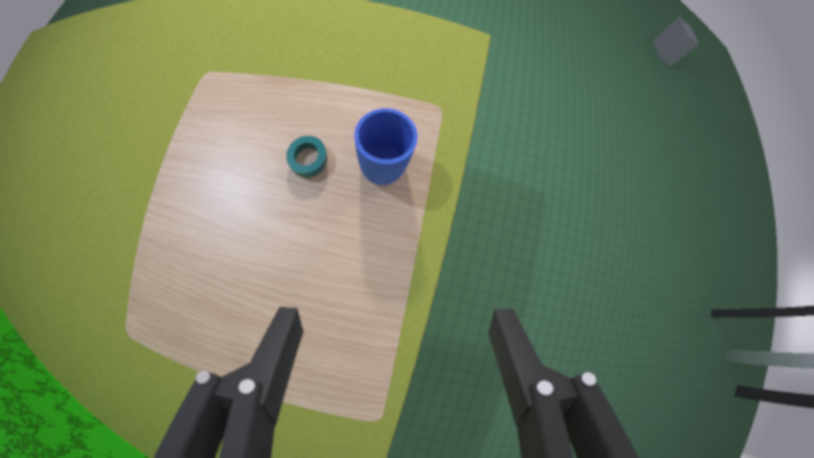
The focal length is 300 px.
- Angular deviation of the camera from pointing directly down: 12°
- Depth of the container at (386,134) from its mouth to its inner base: 0.078 m
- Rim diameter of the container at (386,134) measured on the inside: 0.058 m
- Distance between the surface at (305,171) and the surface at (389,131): 0.114 m
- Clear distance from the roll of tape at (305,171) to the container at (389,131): 0.041 m
